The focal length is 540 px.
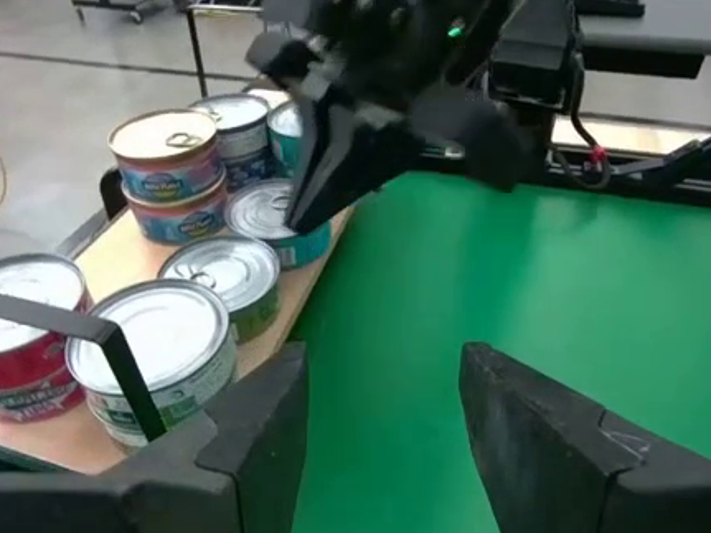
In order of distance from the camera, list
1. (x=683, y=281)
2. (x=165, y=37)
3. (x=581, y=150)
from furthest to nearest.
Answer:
(x=165, y=37) → (x=581, y=150) → (x=683, y=281)

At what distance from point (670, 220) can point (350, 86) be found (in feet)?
1.35

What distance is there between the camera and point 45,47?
3.59 metres

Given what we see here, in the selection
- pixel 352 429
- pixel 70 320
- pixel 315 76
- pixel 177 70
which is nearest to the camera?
pixel 70 320

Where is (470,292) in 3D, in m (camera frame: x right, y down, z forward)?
(0.099, 0.023, 0.463)

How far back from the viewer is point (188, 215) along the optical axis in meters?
0.43

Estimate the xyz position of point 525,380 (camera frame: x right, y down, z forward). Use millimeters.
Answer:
(27, 18, 86)

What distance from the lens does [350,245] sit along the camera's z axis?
1.693 feet

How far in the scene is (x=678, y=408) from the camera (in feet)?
1.22

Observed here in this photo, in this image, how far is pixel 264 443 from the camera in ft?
0.22

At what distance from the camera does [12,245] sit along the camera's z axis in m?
1.95

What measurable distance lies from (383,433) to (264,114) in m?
0.30

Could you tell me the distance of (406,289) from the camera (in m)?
0.47

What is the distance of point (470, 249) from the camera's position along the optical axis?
0.51m

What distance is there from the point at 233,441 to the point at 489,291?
421 mm

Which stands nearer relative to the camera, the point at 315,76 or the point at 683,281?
the point at 315,76

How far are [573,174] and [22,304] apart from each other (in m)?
0.53

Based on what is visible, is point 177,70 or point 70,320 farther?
point 177,70

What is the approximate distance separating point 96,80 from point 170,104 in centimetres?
65.1

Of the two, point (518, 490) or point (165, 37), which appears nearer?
point (518, 490)

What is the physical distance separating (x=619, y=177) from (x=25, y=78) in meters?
3.65

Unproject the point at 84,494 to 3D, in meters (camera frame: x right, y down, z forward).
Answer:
(-0.018, 0.015, 0.034)

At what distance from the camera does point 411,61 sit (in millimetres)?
273
